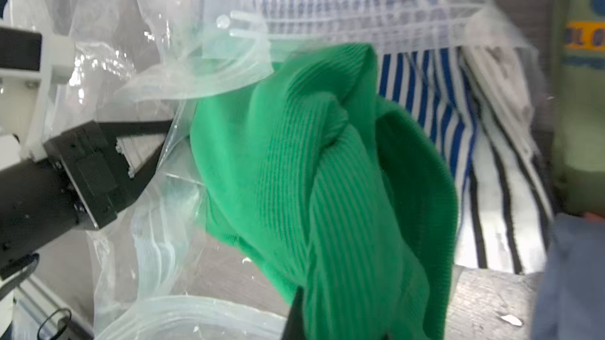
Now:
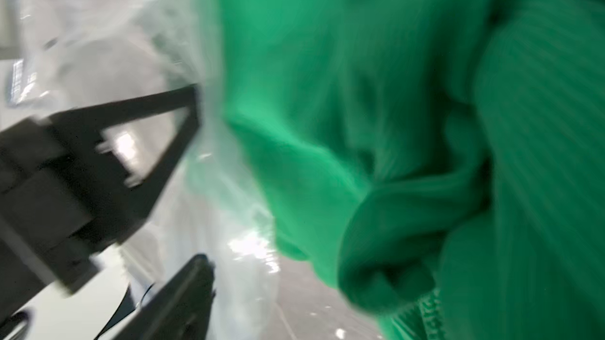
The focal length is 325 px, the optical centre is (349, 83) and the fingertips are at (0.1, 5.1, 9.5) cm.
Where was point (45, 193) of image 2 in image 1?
[97, 165]
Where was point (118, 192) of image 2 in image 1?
[126, 178]
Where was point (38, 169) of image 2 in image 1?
[95, 151]
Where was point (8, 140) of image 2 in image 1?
[84, 136]
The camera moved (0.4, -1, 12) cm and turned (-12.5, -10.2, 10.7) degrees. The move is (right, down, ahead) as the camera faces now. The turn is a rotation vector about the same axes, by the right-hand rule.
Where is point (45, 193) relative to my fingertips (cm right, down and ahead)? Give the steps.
Same point in image 1: (97, 165)
Lens distortion: small
Corrected for the turn = (97, 165) rotated by (12.5, 10.2, -10.7) degrees = (197, 122)
Parallax in x = 197 − 45 = 152 px
Pixels from centre = 197 − 349 = -152 px
Depth = (focal length × move right − pixels from centre × move ahead) ÷ parallax = (325 × 0.4 − (-152) × 12) ÷ 152 = (130 − (-1824)) ÷ 152 = 1954 ÷ 152 = 12.9 cm
Right of the camera ≈ -12.1 cm
Down from the camera ≈ 4.0 cm
Offset = (right, down, depth) − fingertips = (-12.1, 4.0, 12.9) − (0.1, 5.1, 9.5) = (-12.2, -1.1, 3.4) cm
Between the fingers? no
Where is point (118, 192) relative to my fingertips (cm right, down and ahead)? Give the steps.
Same point in image 1: (126, 178)
Lens distortion: small
Corrected for the turn = (126, 178) rotated by (12.5, 10.2, -10.7) degrees = (222, 129)
Parallax in x = 222 − 118 = 104 px
Pixels from centre = 222 − 349 = -127 px
Depth = (focal length × move right − pixels from centre × move ahead) ÷ parallax = (325 × 0.4 − (-127) × 12) ÷ 104 = (130 − (-1524)) ÷ 104 = 1654 ÷ 104 = 15.9 cm
Right of the camera ≈ -11.3 cm
Down from the camera ≈ 5.0 cm
Offset = (right, down, depth) − fingertips = (-11.3, 5.0, 15.9) − (0.1, 5.1, 9.5) = (-11.4, -0.1, 6.4) cm
Between the fingers? no
